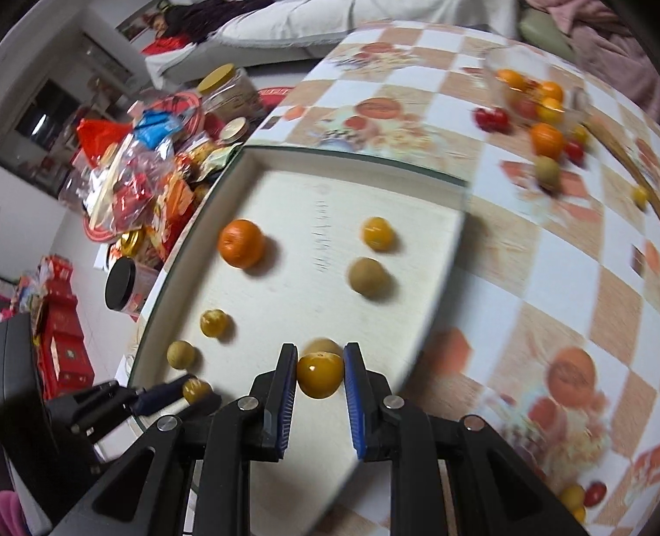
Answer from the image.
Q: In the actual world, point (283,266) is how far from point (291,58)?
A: 59.2 in
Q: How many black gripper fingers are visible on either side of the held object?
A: Two gripper fingers are visible.
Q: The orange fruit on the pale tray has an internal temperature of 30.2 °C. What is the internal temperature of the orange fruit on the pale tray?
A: The internal temperature of the orange fruit is 30.2 °C.
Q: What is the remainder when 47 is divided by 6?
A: The remainder is 5.
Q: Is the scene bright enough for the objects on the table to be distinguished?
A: Yes, the scene is lit well enough for the objects on the table to be distinguished.
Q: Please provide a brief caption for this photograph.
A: A black gripper holds a small yellowish round fruit above a pale tray on a checkered table.
